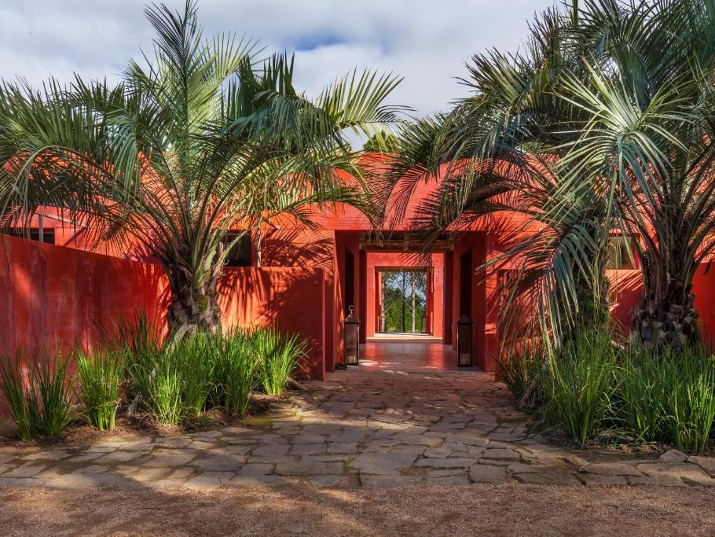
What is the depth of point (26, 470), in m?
3.875
